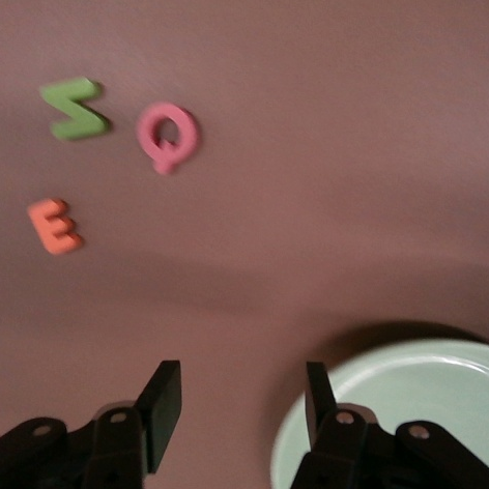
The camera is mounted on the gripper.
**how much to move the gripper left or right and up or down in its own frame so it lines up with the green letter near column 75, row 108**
Left: 0.100 metres, up: 0.135 metres.

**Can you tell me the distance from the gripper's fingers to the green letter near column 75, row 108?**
Around 0.184 metres.

